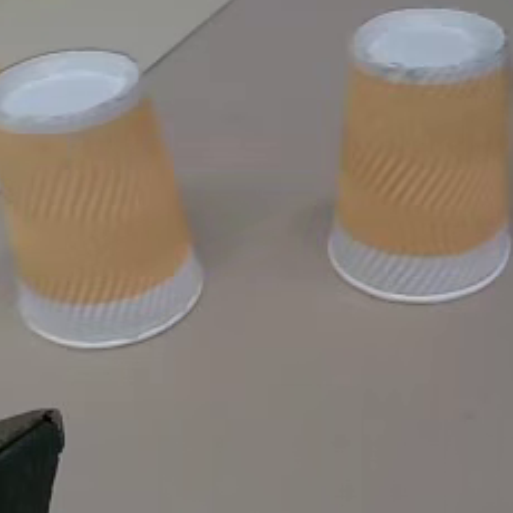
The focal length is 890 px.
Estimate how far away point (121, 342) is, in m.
0.319
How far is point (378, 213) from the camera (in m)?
0.316
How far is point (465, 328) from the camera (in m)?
0.311
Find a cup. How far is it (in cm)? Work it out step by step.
Position in the image: (110, 273)
Opposite edges: (66, 53), (120, 345)
Apparent span = √((120 - 66)² + (345 - 53)²) = 297 px
True span ≈ 10.1 cm
Depth = focal length × true span / apparent span = 890 × 10.1 / 297 = 30.3 cm
